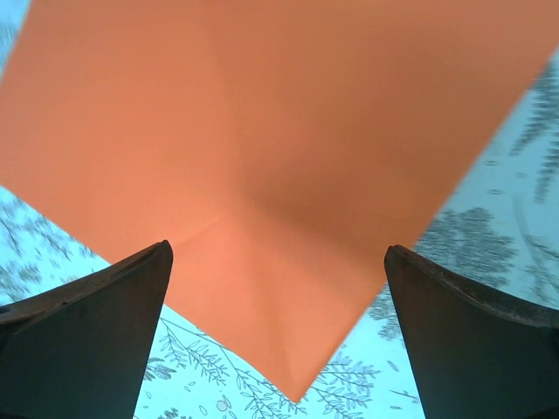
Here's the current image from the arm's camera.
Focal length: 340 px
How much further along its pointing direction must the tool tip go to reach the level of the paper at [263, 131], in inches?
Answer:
3.2 inches.
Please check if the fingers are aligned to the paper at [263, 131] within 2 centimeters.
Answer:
Yes.
